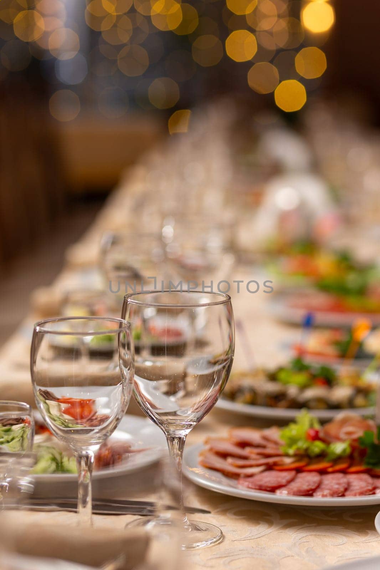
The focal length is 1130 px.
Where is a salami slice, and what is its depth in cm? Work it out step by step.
Position in the image: (268, 480)
Edge pixels: (239, 484), (295, 476)
Size in pixels = √((295 - 239)² + (484 - 476)²) = 57 px
Real size ≈ 4.5 cm
Depth = focal length × real size / size in pixels = 1130 × 4.5 / 57 = 89.2 cm
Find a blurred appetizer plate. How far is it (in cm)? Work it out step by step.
Position in the image: (286, 410)
Edge pixels: (216, 406), (372, 415)
Size in pixels = √((372 - 216)² + (415 - 406)²) = 156 px
Real size ≈ 14.9 cm
Depth = focal length × real size / size in pixels = 1130 × 14.9 / 156 = 107.9 cm
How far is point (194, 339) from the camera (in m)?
0.837
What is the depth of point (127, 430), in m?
0.999
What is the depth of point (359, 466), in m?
0.932
